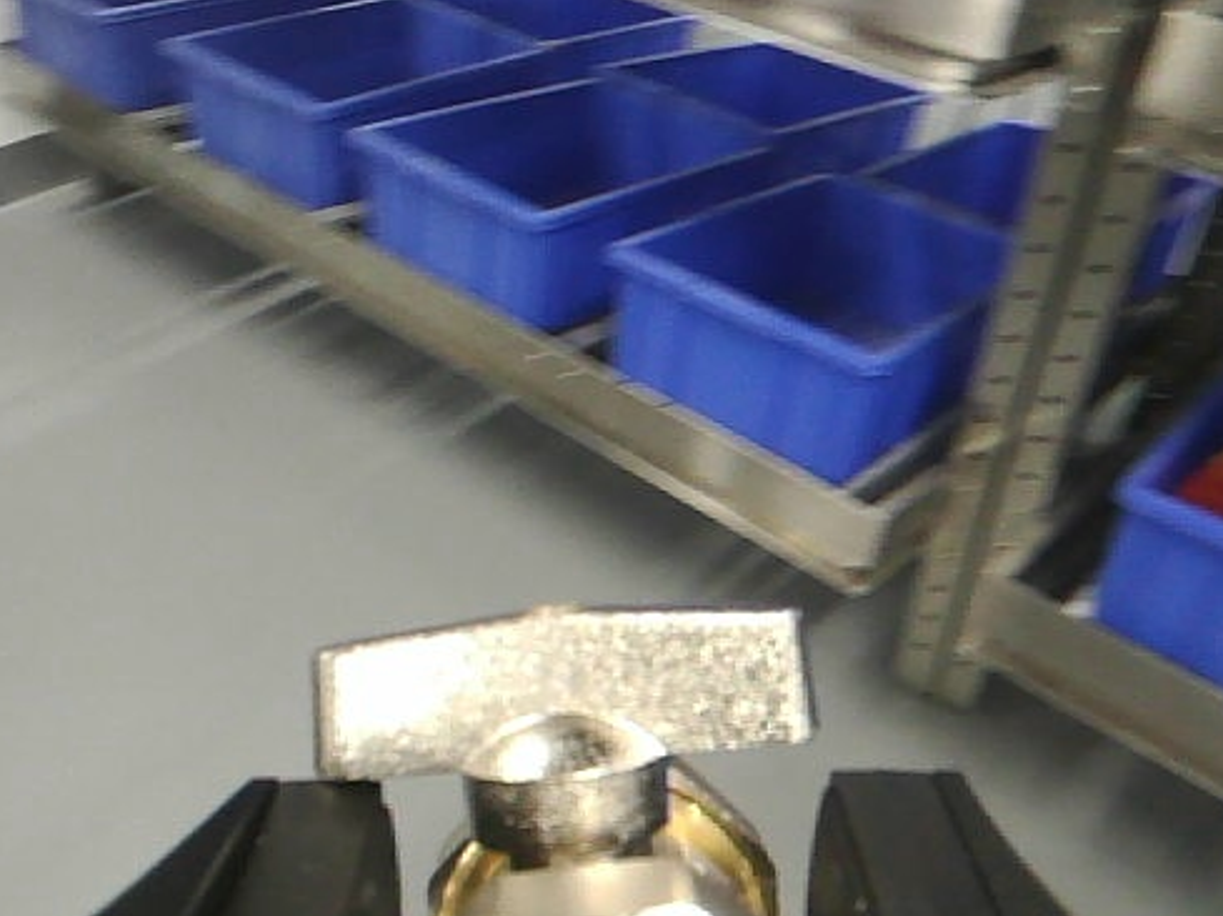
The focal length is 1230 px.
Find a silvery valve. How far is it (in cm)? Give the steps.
Position in the image: (558, 712)
Endpoints: (550, 608), (578, 857)
Apparent size = √((578 - 550)² + (857 - 608)²) = 251 px
Real size ≈ 2.5 cm
Depth = focal length · real size / apparent size = 1230 · 2.5 / 251 = 12.3 cm
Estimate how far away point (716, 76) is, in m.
2.03
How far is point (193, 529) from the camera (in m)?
1.70
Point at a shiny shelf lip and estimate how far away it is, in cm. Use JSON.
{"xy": [1209, 737], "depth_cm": 116.5}
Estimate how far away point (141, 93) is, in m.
1.84
